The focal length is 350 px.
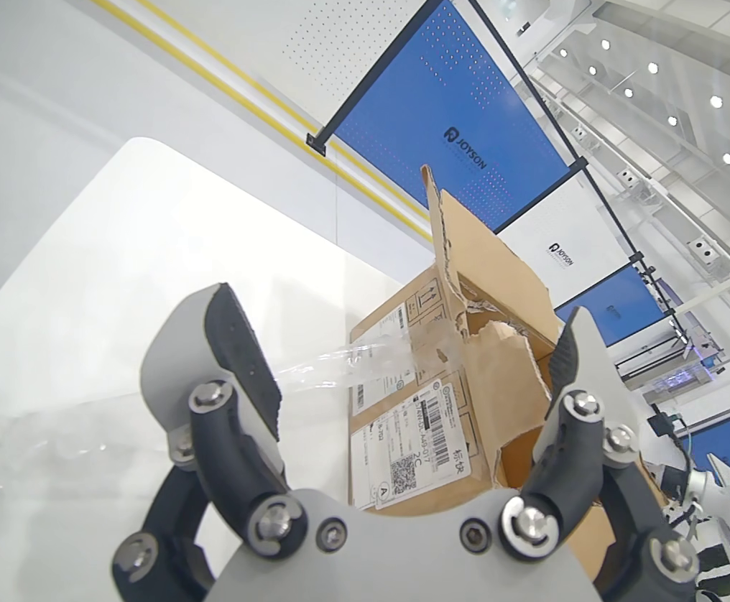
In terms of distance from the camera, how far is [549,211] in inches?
99.06

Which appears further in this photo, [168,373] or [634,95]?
[634,95]

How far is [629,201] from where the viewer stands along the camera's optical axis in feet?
18.099

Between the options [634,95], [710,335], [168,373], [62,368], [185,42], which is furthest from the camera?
[634,95]

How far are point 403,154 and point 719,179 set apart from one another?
22.571 ft

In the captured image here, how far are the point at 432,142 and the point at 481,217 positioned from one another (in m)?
0.748

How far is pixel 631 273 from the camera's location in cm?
301.0

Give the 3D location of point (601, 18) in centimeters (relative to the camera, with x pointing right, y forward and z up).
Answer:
(458.7, 582.4, 558.3)

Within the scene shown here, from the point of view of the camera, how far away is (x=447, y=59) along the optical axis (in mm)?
1769

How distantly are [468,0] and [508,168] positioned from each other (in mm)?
1019

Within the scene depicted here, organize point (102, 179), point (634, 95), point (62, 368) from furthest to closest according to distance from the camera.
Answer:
point (634, 95) > point (102, 179) > point (62, 368)

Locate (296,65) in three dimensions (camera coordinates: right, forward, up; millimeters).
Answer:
(-368, 1802, 1250)

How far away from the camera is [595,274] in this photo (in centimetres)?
302.8

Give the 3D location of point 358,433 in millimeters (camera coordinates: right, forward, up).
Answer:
(-7, 361, -138)

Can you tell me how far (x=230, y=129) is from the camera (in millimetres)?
1614

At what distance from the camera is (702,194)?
5.233 m

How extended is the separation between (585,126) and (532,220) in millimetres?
4965

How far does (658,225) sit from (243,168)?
22.383 feet

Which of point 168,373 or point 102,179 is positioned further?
point 102,179

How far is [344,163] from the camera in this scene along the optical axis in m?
2.212

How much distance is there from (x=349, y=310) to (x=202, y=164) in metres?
1.210

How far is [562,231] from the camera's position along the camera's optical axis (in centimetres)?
266.1

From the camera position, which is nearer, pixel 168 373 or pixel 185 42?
pixel 168 373
